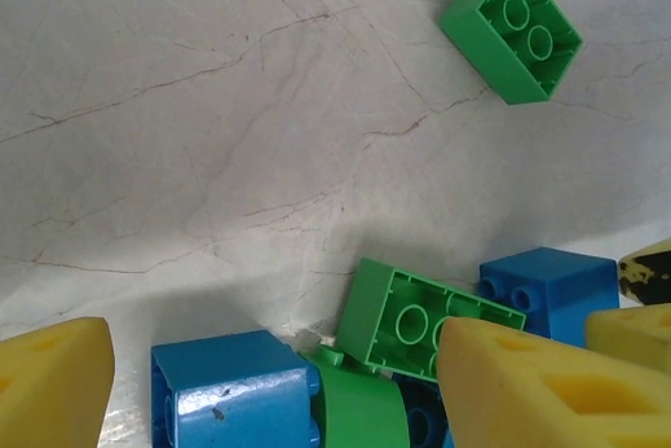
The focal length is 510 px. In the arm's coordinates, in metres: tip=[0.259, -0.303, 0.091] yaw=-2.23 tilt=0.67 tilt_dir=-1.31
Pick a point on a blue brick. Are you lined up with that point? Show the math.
Blue brick: pixel (232, 395)
Going straight down, the gripper lands at: (176, 281)
Offset right in the picture ≈ 0.007 m
Offset up in the picture ≈ -0.025 m
Picture right, in the arm's axes = (cos(yaw), sin(yaw)) = (cos(-2.23), sin(-2.23)) = (-0.612, -0.790)
Picture up, in the arm's axes = (-sin(yaw), cos(yaw)) = (0.790, -0.612)
Move = offset right * picture right + offset up * picture up = 0.007 * (-0.612, -0.790) + (-0.025) * (0.790, -0.612) = (-0.024, 0.010) m
Target = tip + move = (0.259, -0.303) + (-0.024, 0.010) = (0.235, -0.293) m
Length of the move = sqrt((-0.024)^2 + 0.010^2) = 0.026 m
Lined up (within 0.02 m)? 0.026 >= 0.02, so no
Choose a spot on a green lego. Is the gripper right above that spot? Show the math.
Green lego: pixel (398, 308)
Going straight down, the gripper lands at: (176, 281)
Offset right in the picture ≈ 0.067 m
Offset up in the picture ≈ -0.011 m
Picture right, in the arm's axes = (cos(yaw), sin(yaw)) = (cos(-2.23), sin(-2.23)) = (-0.612, -0.790)
Picture up, in the arm's axes = (-sin(yaw), cos(yaw)) = (0.790, -0.612)
Move = offset right * picture right + offset up * picture up = 0.067 * (-0.612, -0.790) + (-0.011) * (0.790, -0.612) = (-0.050, -0.046) m
Target = tip + move = (0.259, -0.303) + (-0.050, -0.046) = (0.209, -0.349) m
Length of the move = sqrt((-0.050)^2 + (-0.046)^2) = 0.068 m
Lined up (within 0.02 m)? 0.068 >= 0.02, so no
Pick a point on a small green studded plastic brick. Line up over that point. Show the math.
Small green studded plastic brick: pixel (502, 20)
Going straight down, the gripper lands at: (176, 281)
Offset right in the picture ≈ 0.112 m
Offset up in the picture ≈ 0.088 m
Picture right, in the arm's axes = (cos(yaw), sin(yaw)) = (cos(-2.23), sin(-2.23)) = (-0.612, -0.790)
Picture up, in the arm's axes = (-sin(yaw), cos(yaw)) = (0.790, -0.612)
Move = offset right * picture right + offset up * picture up = 0.112 * (-0.612, -0.790) + 0.088 * (0.790, -0.612) = (0.001, -0.142) m
Target = tip + move = (0.259, -0.303) + (0.001, -0.142) = (0.260, -0.445) m
Length of the move = sqrt(0.001^2 + (-0.142)^2) = 0.142 m
Already lined up (within 0.02 m)? 0.142 >= 0.02, so no
